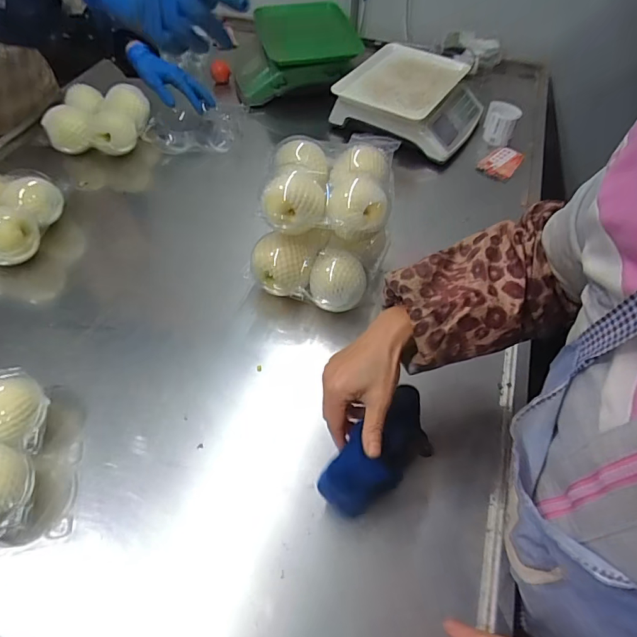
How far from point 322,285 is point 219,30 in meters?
0.327

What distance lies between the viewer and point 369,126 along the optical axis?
92.9cm

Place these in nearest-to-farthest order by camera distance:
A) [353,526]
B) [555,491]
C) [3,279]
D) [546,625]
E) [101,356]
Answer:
[555,491] → [546,625] → [353,526] → [101,356] → [3,279]

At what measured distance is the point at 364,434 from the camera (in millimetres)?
415

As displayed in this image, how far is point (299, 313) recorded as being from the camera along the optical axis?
684mm

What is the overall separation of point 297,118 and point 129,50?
38.2 centimetres

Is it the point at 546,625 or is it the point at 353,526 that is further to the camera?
the point at 353,526

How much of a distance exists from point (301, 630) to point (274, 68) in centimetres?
98.6

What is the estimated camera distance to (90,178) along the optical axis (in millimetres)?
929

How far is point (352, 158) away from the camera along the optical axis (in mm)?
635

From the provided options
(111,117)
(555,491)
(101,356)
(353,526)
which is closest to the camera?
(555,491)

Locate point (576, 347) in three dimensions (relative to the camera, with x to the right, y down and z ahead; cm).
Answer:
(17.7, 2.0, 30.1)

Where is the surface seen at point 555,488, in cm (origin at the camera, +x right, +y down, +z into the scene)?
(17.5, 12.5, 32.4)

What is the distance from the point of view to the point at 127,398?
23.22 inches

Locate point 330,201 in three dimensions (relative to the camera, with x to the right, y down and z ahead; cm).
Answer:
(1.7, -16.0, 60.1)

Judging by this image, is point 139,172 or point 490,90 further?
point 490,90

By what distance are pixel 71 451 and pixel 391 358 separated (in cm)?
41.1

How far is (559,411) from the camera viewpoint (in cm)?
31.2

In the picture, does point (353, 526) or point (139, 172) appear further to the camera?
point (139, 172)

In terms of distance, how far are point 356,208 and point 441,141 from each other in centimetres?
43.3

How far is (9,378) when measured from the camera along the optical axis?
1.742 feet

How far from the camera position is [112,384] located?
59.6cm

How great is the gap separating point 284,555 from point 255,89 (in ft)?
3.021
